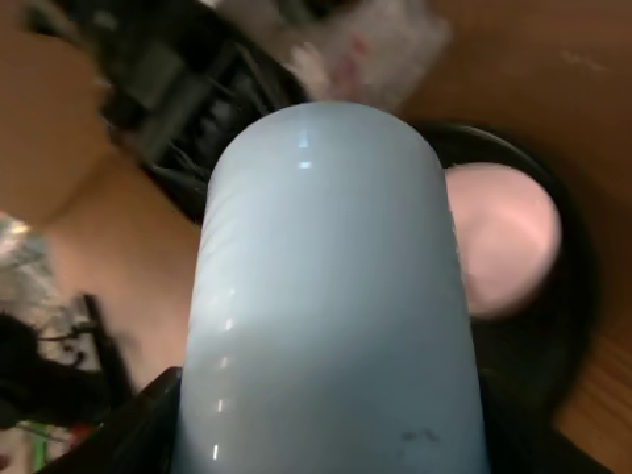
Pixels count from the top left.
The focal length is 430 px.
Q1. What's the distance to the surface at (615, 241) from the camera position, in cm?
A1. 30.5

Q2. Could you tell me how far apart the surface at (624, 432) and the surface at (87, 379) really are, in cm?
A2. 49.5

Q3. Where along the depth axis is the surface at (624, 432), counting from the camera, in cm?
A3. 24.9

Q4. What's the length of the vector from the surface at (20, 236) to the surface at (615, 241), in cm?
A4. 217.2

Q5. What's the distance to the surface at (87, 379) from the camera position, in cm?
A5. 47.6

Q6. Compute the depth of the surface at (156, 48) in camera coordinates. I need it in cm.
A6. 16.7

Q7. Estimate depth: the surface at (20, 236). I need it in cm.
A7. 186.3

